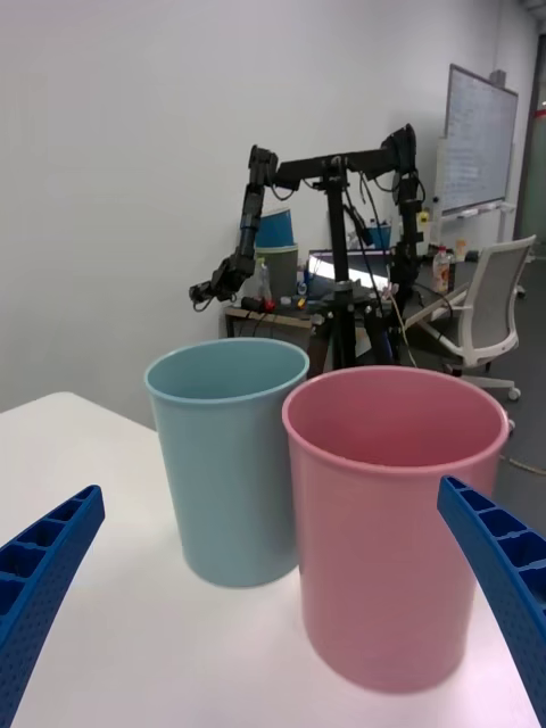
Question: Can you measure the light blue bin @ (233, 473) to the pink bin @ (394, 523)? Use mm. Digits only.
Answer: 165

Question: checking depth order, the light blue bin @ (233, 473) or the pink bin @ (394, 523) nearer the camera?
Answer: pink bin

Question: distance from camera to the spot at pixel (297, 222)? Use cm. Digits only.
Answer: 233.6

